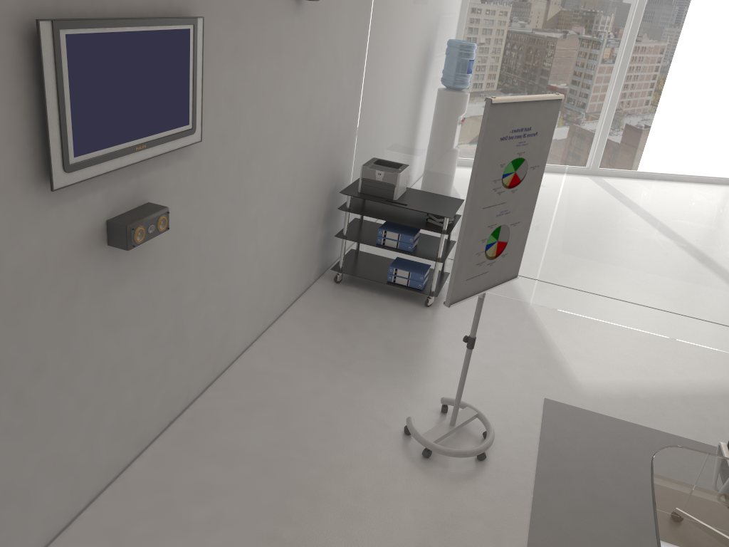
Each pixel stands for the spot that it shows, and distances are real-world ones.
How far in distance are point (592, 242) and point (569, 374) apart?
1.29 m

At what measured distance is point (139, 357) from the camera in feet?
10.6

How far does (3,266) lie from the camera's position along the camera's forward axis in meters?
2.25

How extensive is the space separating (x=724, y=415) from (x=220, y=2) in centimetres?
430

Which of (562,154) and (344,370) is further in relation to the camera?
(562,154)

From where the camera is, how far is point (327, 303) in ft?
17.5

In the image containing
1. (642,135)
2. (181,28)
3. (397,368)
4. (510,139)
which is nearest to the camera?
(181,28)

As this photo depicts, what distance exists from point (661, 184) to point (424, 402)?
270 centimetres

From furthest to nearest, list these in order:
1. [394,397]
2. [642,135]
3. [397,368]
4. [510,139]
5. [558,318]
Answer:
[558,318] > [642,135] > [397,368] > [394,397] > [510,139]

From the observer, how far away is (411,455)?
3.74 metres

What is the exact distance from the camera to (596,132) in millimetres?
5117

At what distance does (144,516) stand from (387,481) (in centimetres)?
128

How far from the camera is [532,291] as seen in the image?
578 cm

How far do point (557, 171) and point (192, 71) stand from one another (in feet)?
11.1

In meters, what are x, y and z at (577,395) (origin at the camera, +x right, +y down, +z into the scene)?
(1.53, 0.88, 4.54)

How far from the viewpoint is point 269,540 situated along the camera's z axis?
305 centimetres

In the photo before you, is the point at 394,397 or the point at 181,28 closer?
the point at 181,28

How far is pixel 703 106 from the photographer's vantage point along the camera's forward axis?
15.8 ft

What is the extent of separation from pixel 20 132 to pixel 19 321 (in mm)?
707

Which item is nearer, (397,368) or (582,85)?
(397,368)

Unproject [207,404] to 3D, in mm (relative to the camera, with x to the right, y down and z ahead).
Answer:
(-977, 813, 3929)

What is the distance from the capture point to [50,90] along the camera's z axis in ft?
7.18

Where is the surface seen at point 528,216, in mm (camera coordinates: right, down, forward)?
(914, -315, 3515)
